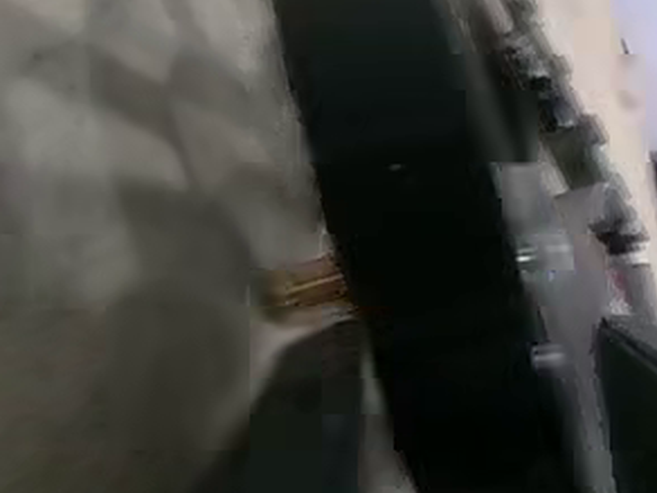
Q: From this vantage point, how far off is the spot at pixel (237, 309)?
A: Approximately 107 mm
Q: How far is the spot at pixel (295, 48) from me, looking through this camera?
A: Approximately 85 mm
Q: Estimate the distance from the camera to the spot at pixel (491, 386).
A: Approximately 79 mm
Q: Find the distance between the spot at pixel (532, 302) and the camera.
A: Approximately 78 mm
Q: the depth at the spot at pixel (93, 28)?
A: Approximately 96 mm
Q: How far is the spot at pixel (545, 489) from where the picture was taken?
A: Approximately 81 mm
